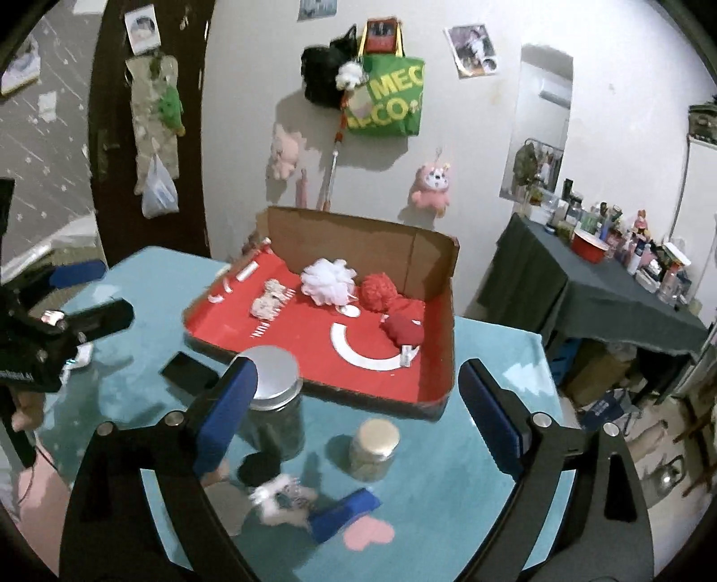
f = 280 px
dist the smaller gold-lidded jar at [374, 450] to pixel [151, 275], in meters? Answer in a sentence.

The distance separating the smaller gold-lidded jar at [374, 450] and pixel [151, 275] is roughly 0.592 meters.

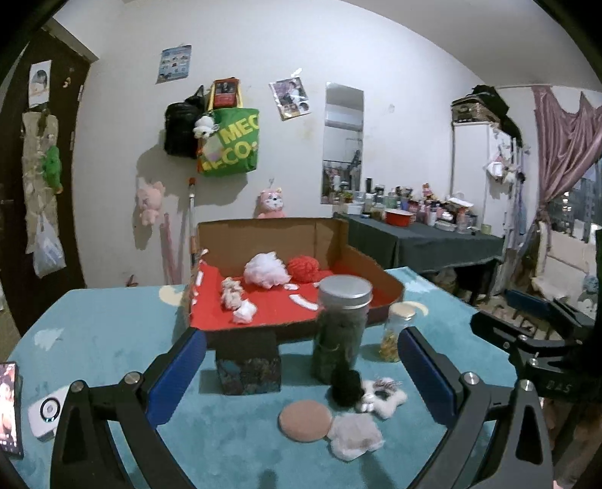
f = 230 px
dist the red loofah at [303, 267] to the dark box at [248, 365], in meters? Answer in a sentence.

The distance separating the red loofah at [303, 267] and the dark box at [248, 365] is roughly 0.325 meters.

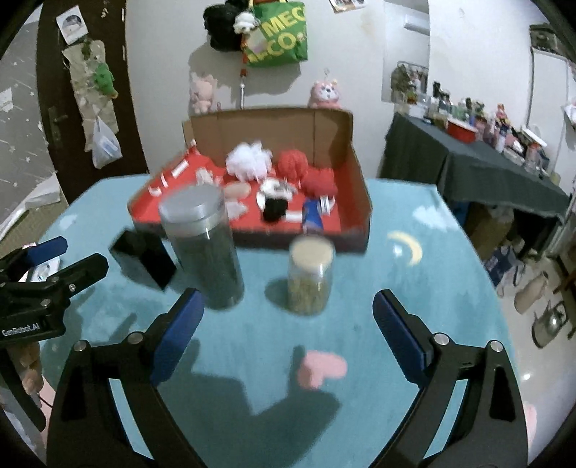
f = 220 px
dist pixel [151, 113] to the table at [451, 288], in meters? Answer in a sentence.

The distance separating pixel [151, 113] and the table at [451, 288] is roughly 1.874 meters.

